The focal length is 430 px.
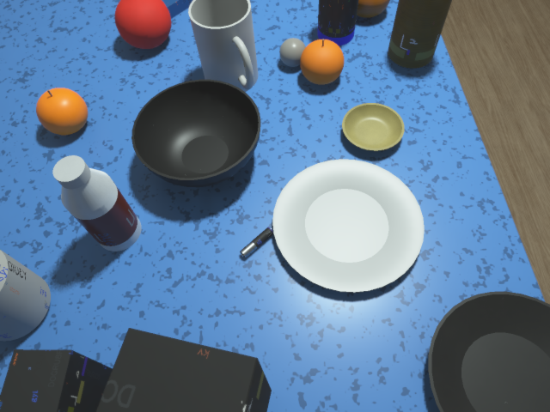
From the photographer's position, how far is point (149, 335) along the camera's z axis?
11.47 inches

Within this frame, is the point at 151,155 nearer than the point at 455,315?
No

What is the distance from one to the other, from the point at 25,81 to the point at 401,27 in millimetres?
558

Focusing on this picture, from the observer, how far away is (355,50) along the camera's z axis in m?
0.657

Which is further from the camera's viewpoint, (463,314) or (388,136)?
(388,136)

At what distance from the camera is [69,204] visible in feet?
1.396

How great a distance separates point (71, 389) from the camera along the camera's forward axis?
269 millimetres

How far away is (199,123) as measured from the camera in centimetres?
58.6

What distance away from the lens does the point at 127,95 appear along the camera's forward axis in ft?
2.077

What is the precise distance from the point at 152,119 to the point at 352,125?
262mm

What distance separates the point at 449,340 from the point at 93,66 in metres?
0.620

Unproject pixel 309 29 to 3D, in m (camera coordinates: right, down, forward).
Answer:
(0.055, -0.280, 0.686)

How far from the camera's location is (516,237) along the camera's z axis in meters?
0.492

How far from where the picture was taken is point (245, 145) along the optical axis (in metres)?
0.556

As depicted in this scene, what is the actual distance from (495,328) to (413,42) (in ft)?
1.244

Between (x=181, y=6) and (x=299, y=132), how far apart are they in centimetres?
32.6

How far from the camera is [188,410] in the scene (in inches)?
10.51

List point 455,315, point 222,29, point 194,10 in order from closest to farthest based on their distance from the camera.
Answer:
point 455,315 → point 222,29 → point 194,10

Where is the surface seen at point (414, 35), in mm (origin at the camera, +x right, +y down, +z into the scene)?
(187, -228, 579)

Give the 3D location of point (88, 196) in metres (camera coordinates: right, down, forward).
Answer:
(-0.182, -0.009, 0.421)

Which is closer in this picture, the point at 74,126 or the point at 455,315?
the point at 455,315

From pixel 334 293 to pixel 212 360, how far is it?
0.216 m

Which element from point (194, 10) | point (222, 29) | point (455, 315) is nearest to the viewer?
point (455, 315)
